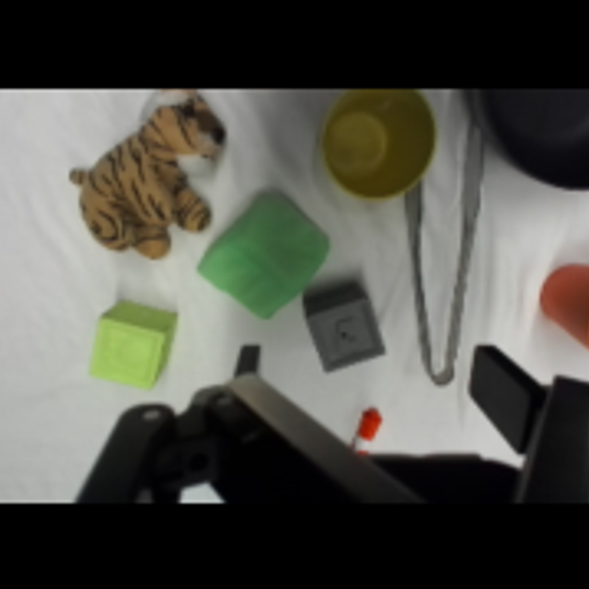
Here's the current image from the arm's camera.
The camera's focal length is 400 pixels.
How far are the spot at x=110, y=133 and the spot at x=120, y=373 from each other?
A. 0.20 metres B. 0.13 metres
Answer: A
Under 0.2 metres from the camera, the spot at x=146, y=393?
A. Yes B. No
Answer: B
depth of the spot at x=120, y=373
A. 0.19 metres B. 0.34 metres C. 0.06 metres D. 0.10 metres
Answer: B
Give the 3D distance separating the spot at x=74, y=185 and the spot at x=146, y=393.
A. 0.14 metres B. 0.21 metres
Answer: B
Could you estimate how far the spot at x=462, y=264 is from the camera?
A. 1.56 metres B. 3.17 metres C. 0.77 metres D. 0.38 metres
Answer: D
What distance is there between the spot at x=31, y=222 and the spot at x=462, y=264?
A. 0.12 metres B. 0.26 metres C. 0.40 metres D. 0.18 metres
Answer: C
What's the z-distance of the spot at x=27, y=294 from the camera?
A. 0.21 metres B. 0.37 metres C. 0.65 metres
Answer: B
